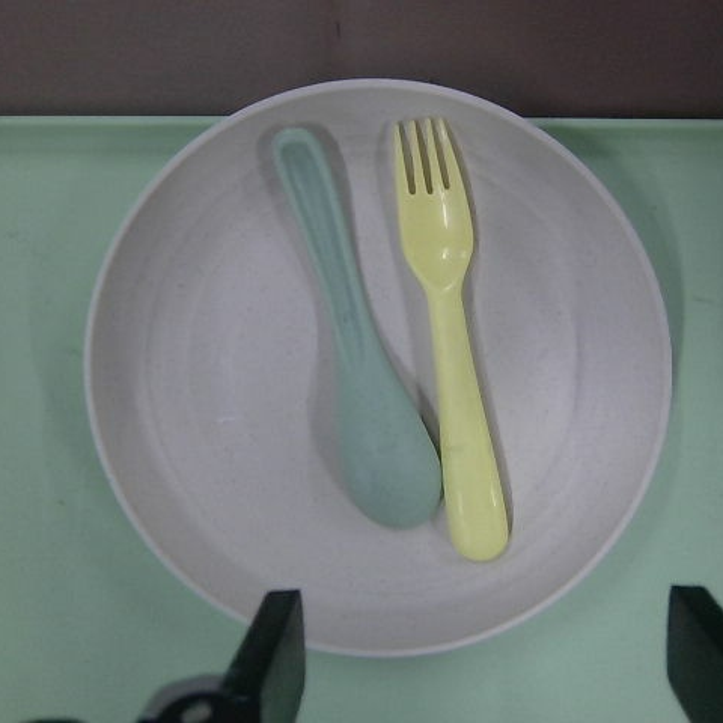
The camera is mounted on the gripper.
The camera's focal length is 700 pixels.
How far must the end effector move forward until its tips are level with the plate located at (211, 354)? Use centimeters. Tell me briefly.
About 10.0 centimeters, forward only.
If the jaws kept going straight ahead, would they pass within 5 centimeters of the fork located at (436, 226)? True or false?
False.
In which direction and by how much should the end effector translate sideways to align with the plate? Use centimeters. Tell me briefly.
Best guess: 9.3 centimeters to the left.
